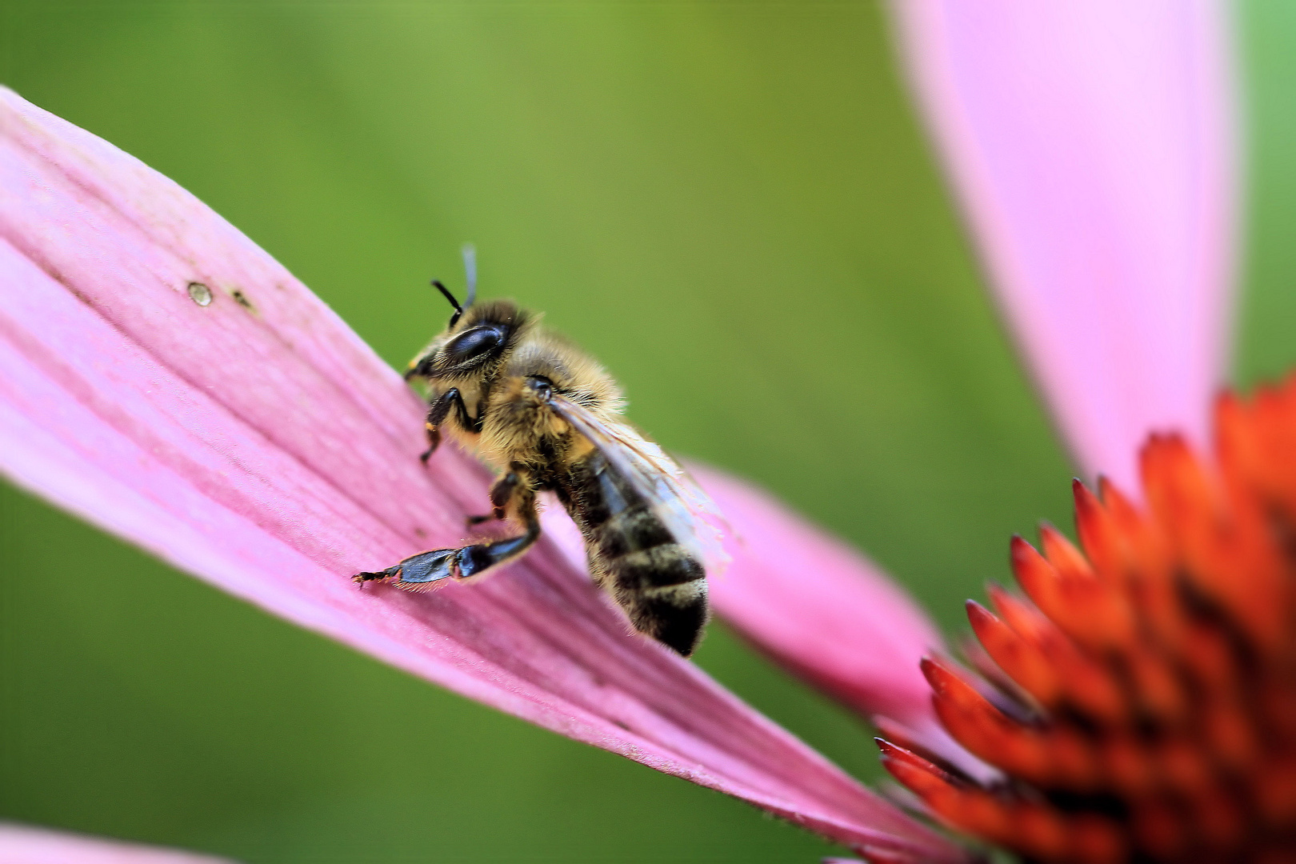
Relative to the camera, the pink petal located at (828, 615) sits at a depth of 66 millimetres.
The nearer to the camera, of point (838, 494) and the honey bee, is the honey bee.
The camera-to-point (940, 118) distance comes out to 71 millimetres.
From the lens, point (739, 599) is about 64 millimetres away.
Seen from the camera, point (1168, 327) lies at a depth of 70 millimetres.
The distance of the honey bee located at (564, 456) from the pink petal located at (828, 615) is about 12 millimetres.
